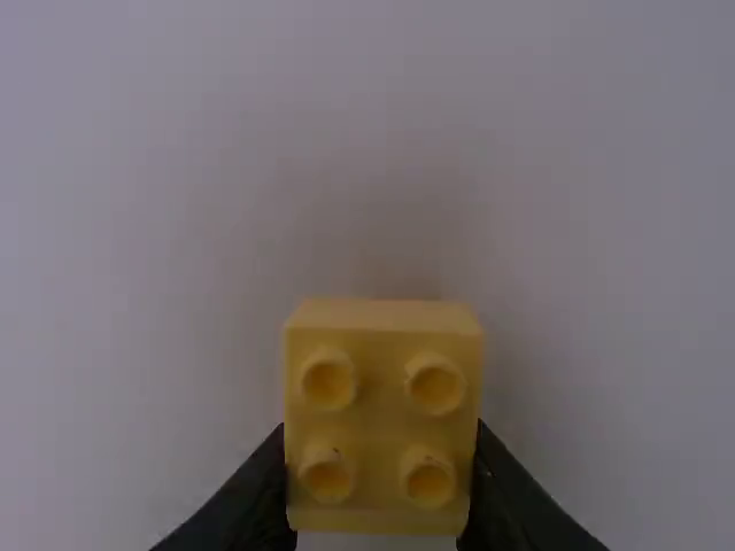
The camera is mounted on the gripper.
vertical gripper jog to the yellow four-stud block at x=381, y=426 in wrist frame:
Up 0.02 metres
